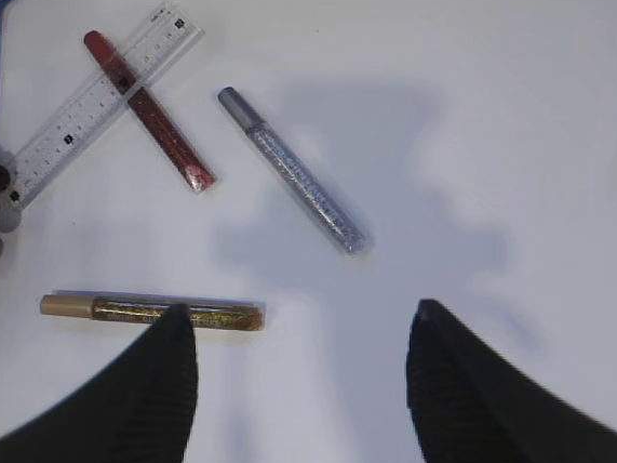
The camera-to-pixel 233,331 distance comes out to 31 cm.
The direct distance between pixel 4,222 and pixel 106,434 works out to 31 cm.
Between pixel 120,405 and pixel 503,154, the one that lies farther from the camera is pixel 503,154.
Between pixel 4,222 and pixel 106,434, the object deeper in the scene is pixel 4,222.
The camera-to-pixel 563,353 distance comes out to 29 cm.
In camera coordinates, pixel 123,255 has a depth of 32 cm.
